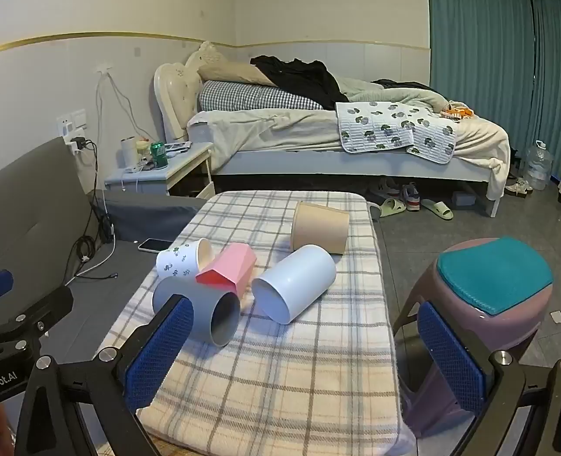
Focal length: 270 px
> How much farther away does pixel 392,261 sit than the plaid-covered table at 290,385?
About 902 millimetres.
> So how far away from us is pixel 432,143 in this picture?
About 1217 millimetres.
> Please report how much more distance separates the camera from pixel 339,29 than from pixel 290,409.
About 1903 millimetres.
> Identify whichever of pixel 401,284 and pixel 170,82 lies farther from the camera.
Pixel 170,82.
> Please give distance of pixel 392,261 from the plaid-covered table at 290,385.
About 1035 millimetres.
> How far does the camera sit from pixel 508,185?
About 1645 millimetres.
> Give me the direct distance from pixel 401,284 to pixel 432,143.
About 773 millimetres.
